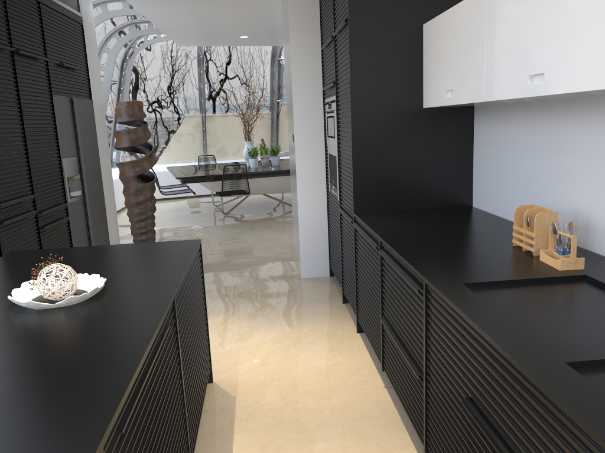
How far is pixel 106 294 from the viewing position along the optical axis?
1990 mm

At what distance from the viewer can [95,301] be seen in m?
1.91

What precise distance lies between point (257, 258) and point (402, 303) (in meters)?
3.57

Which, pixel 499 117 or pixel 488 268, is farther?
pixel 499 117

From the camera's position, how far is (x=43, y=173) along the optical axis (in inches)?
167

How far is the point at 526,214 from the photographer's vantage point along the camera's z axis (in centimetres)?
231

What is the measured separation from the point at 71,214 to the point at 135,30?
5.10m

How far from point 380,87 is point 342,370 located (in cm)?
179

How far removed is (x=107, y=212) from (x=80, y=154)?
95 cm

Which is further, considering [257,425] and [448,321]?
[257,425]

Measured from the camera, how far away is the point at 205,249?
251 inches

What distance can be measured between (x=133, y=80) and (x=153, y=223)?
4853 millimetres

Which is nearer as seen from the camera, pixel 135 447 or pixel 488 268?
pixel 135 447

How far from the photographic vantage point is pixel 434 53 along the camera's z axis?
3125 millimetres

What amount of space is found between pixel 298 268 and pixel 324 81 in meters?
1.88

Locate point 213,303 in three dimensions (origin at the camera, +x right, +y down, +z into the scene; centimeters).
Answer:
(-75, 65, 442)

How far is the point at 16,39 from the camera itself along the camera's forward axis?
3915 mm

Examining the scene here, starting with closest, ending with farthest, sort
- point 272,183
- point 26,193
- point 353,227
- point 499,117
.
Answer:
point 499,117
point 353,227
point 26,193
point 272,183

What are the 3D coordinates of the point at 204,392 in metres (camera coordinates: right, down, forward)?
(-0.51, 0.86, 2.71)

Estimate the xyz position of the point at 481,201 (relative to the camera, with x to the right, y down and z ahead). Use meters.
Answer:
(1.16, -0.16, 3.40)

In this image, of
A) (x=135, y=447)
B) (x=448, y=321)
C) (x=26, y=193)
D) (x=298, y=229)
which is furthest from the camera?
(x=298, y=229)

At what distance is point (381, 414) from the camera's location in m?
2.64

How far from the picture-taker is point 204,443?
247 centimetres
